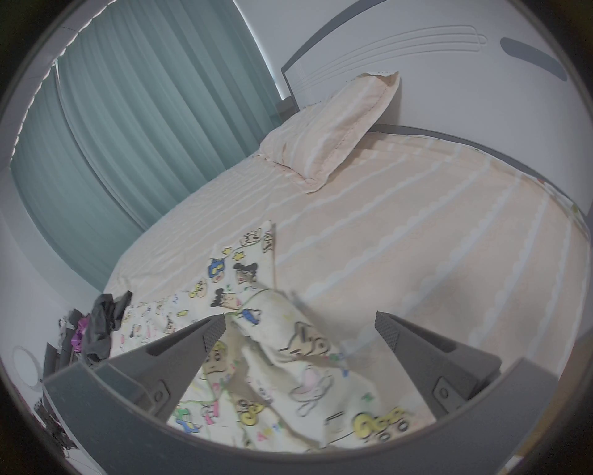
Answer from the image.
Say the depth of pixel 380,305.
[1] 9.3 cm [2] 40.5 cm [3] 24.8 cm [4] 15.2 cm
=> [4] 15.2 cm
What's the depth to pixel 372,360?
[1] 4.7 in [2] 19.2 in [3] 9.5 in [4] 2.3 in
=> [1] 4.7 in
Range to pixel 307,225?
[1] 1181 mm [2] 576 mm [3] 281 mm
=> [3] 281 mm
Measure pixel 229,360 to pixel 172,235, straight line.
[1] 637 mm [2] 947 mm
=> [1] 637 mm
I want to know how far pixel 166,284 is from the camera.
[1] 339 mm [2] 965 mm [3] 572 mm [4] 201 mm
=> [1] 339 mm
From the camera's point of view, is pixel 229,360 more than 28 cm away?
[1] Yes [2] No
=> [2] No
